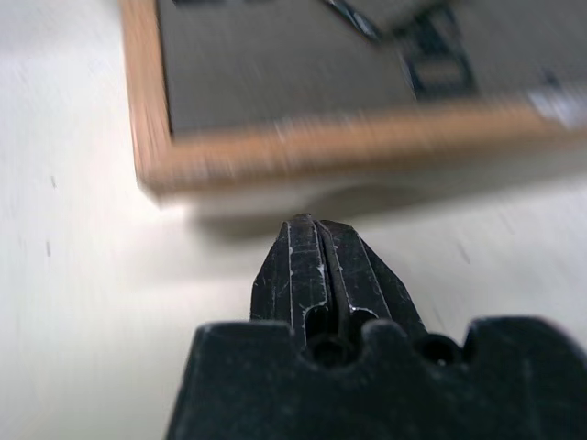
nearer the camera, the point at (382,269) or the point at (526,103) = point at (382,269)
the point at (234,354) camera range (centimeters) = 5.4
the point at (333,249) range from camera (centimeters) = 9.3
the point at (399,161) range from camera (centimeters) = 10.0
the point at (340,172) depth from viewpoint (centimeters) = 9.7
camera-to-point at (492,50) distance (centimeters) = 11.5
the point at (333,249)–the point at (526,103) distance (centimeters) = 7.5
